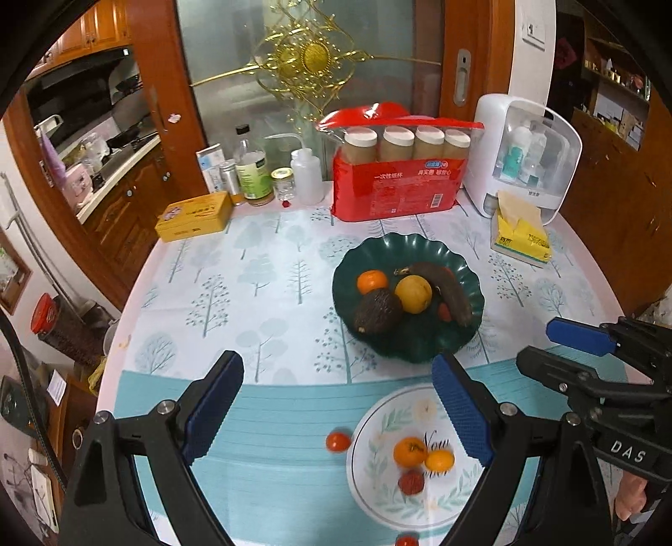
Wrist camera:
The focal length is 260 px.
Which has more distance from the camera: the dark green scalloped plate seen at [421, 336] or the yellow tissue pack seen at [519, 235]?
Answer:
The yellow tissue pack
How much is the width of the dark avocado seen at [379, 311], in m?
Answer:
0.064 meters
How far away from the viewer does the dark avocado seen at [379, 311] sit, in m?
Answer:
0.328 meters
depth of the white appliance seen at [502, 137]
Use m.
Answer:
0.361 meters
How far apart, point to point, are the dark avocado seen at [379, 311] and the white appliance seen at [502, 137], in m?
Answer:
0.419 meters
